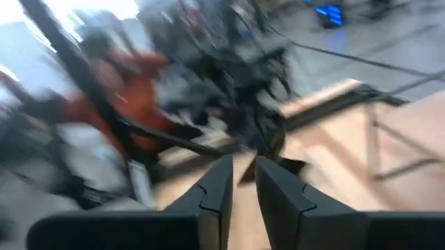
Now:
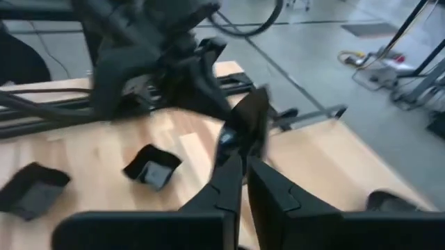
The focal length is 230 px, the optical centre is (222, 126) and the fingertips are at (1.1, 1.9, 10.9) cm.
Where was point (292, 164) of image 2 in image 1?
[419, 130]
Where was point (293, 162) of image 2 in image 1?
[419, 127]
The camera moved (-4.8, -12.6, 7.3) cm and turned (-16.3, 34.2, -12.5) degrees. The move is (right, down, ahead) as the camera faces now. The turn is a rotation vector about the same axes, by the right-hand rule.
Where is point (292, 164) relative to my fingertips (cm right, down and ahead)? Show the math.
In image 1: (419, 130)
Lens distortion: small
Without the rotation = (419, 130) rotated by (16.3, -34.2, 12.5) degrees = (252, 89)
Parallax in y = 89 - 164 = -75 px
Pixels from centre = 89 - 126 = -37 px
Depth = (focal length × move down - pixels from centre × move ahead) / parallax = (230 × (-12.6) - (-37) × 7.3) / (-75) = (-2898 - (-270.1)) / (-75) = -2627.9 / (-75) = 35.0 cm
Right of the camera = (x - centre x) × depth / focal length = (292 - 222) × 35.0 / 230 = 10.7 cm
Down from the camera = (y - centre y) × depth / focal length = (164 - 126) × 35.0 / 230 = 5.8 cm
From the fingertips = (right, down, depth) - fingertips = (10.7, 5.8, 35.0) - (1.1, 1.9, 10.9) = (9.6, 3.9, 24.1) cm
Is that point where the fingertips would close? no
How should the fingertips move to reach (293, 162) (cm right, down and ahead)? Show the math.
In image 1: (419, 127)
Lens distortion: small
Without the rotation = (419, 127) rotated by (16.3, -34.2, 12.5) degrees = (252, 87)
Parallax in y = 87 - 162 = -75 px
Pixels from centre = 87 - 126 = -39 px
Depth = (focal length × move down - pixels from centre × move ahead) / parallax = (230 × (-12.6) - (-39) × 7.3) / (-75) = (-2898 - (-284.7)) / (-75) = -2613.3 / (-75) = 34.8 cm
Right of the camera = (x - centre x) × depth / focal length = (293 - 222) × 34.8 / 230 = 10.7 cm
Down from the camera = (y - centre y) × depth / focal length = (162 - 126) × 34.8 / 230 = 5.4 cm
From the fingertips = (right, down, depth) - fingertips = (10.7, 5.4, 34.8) - (1.1, 1.9, 10.9) = (9.6, 3.5, 23.9) cm
Is that point where the fingertips would close? no
